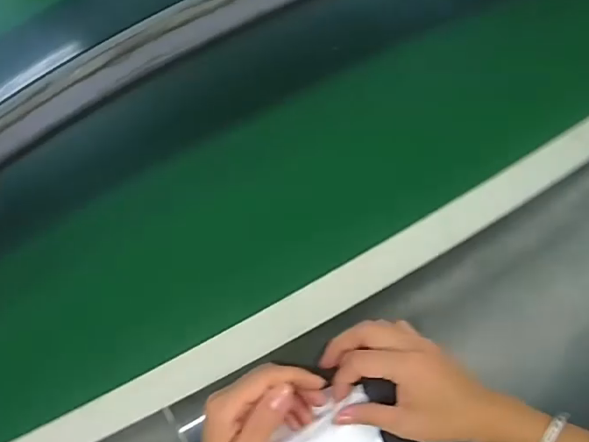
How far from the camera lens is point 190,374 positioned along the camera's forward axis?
0.423m

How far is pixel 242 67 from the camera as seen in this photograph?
0.530 m

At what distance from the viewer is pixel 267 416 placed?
324 mm

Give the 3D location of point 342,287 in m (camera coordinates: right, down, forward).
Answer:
(0.040, 0.054, 0.440)

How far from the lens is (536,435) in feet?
1.122

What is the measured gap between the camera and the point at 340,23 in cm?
54.6

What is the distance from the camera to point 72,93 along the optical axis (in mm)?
548

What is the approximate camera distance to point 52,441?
402 millimetres

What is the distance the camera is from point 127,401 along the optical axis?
417mm

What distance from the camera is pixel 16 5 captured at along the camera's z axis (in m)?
0.687
